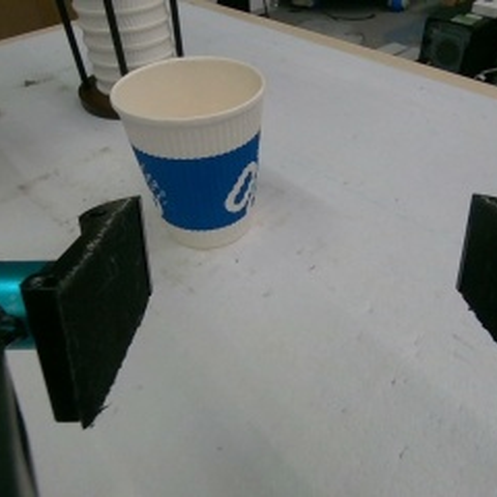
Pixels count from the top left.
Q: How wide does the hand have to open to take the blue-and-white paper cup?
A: To fit around the blue-and-white paper cup, the fingers should spread 2.6 inches.
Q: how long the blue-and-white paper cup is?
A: The physical length of the blue-and-white paper cup comes to roughly 4.2 inches.
